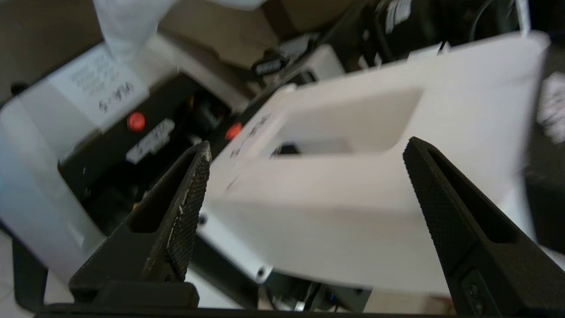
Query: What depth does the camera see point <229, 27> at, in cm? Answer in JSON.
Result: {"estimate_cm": 94.1}
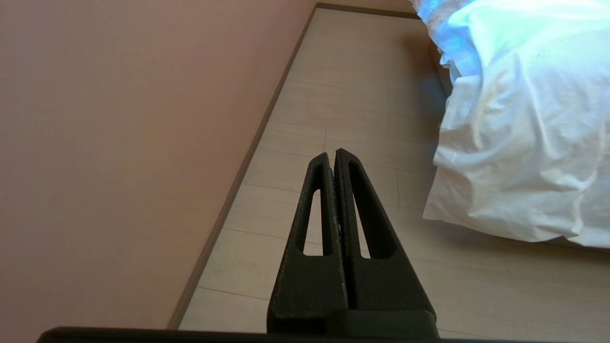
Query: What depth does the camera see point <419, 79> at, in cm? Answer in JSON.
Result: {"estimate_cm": 179.4}
